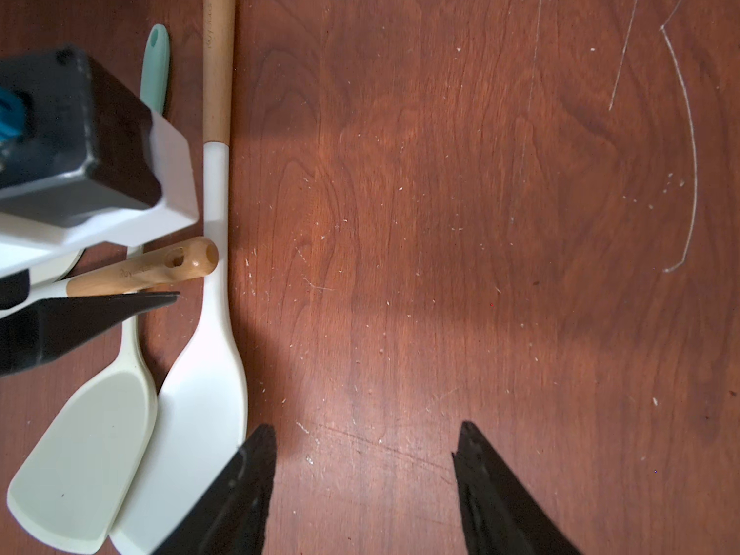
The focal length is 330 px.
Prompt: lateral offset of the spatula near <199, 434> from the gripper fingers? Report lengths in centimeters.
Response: 10.1 cm to the left

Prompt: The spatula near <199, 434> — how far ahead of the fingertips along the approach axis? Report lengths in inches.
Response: 2.7 in

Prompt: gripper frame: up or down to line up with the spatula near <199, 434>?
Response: down

